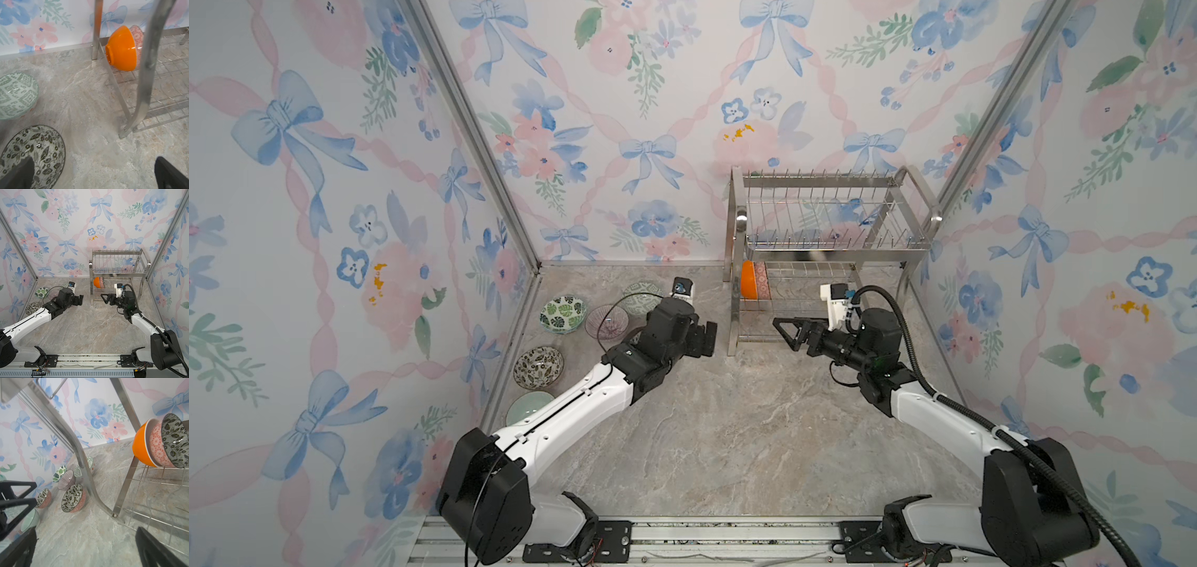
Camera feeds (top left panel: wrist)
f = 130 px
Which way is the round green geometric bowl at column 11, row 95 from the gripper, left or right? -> left
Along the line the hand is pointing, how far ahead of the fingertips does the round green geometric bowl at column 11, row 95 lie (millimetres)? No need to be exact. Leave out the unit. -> 238
